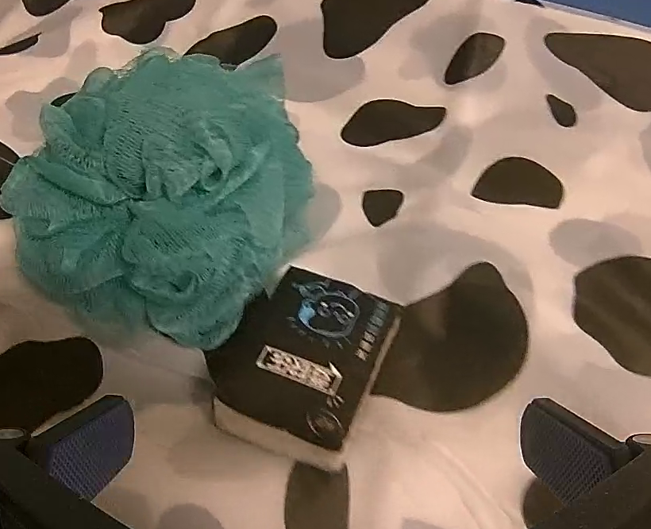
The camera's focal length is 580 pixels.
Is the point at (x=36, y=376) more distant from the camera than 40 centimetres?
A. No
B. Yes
A
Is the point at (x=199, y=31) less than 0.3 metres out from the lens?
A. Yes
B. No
B
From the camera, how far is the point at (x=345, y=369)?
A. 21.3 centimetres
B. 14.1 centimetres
A
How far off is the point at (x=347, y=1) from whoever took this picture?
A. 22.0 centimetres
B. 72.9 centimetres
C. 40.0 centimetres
C
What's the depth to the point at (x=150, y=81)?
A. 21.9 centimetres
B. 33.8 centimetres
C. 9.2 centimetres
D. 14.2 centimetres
A
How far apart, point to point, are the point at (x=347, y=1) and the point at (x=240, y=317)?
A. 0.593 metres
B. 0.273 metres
B
